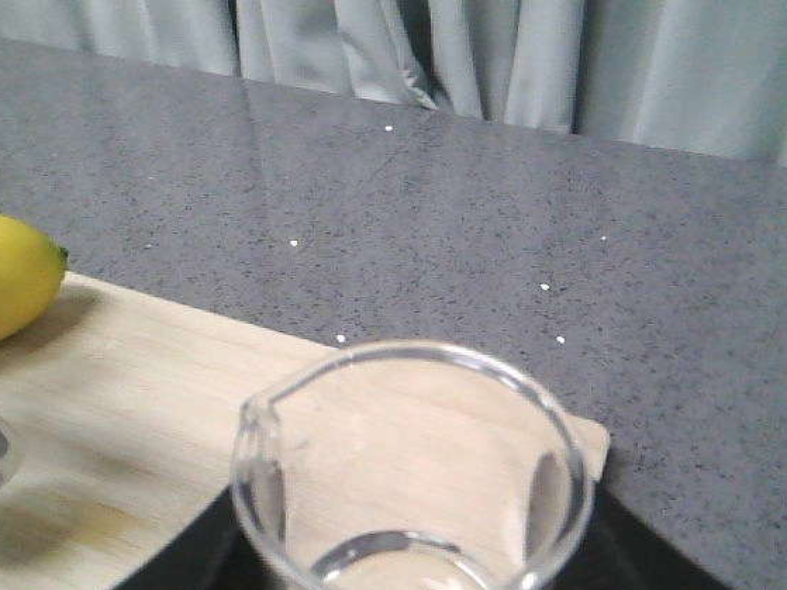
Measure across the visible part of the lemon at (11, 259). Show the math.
Actual span ≈ 5.3 cm
Endpoints: (11, 218), (11, 333)
Span in pixels = 333 − 218 = 115 px
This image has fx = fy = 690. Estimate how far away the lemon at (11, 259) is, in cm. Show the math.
Depth = focal length × actual span / span in pixels = 690 × 5.3 / 115 = 31.8 cm
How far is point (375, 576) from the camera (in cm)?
13.8
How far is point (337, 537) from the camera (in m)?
0.139
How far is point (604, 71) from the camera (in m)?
0.544
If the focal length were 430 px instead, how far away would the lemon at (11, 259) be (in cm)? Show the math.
Depth = focal length × actual span / span in pixels = 430 × 5.3 / 115 = 19.8 cm
